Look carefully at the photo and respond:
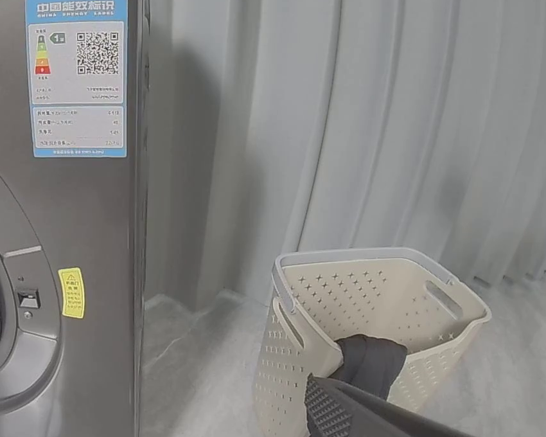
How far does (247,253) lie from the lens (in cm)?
98.5

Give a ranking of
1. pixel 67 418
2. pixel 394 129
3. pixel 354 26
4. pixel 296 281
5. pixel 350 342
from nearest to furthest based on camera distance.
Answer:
pixel 67 418 → pixel 350 342 → pixel 296 281 → pixel 354 26 → pixel 394 129

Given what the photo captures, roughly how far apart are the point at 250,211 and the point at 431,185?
60.4cm

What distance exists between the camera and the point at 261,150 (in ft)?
2.861

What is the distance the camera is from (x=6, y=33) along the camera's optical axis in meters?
0.146

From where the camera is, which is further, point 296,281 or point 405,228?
point 405,228

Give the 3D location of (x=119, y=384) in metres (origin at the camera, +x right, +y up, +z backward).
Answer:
(-0.149, -0.179, -0.303)

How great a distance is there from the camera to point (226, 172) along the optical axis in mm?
795

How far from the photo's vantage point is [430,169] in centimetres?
109.2

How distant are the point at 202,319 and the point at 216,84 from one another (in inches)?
24.96

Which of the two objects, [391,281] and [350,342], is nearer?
[350,342]

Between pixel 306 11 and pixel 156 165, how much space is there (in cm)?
50.4

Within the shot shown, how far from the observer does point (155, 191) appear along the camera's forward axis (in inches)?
31.05

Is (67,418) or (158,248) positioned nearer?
(67,418)

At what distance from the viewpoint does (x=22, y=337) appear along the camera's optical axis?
0.251 metres

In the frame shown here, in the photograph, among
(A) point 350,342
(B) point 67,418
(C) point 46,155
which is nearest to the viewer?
(C) point 46,155

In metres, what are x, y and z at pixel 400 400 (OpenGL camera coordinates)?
(0.258, -0.328, -0.602)

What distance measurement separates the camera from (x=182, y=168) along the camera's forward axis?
0.789 metres

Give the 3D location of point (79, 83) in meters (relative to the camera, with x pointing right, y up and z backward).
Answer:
(-0.117, 0.088, -0.178)

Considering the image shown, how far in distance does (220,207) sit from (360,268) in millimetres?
351

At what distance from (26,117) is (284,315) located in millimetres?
493

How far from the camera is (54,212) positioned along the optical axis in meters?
0.207

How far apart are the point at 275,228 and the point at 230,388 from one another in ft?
1.392
